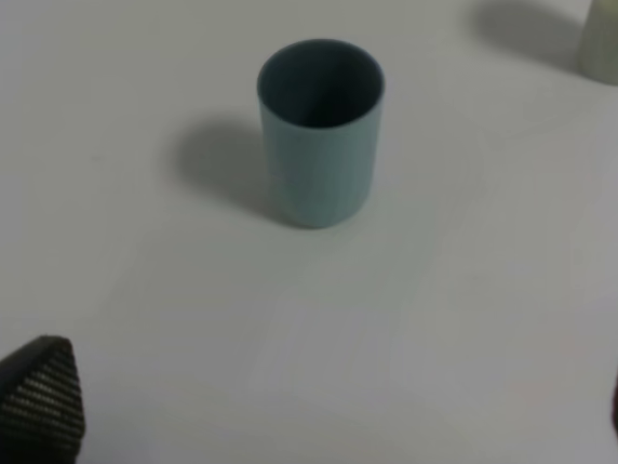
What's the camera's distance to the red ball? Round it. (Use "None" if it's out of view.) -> None
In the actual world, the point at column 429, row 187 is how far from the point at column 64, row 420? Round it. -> 31 cm
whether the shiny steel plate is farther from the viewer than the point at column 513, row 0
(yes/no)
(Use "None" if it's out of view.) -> None
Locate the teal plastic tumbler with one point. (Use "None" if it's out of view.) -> column 320, row 134
